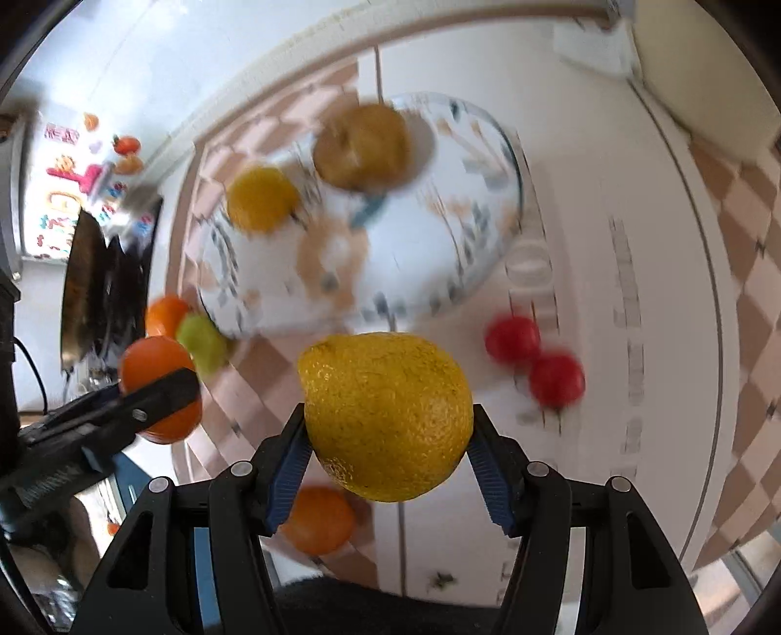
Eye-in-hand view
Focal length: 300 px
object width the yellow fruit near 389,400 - 0.055m
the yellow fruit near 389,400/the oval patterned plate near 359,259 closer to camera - The yellow fruit
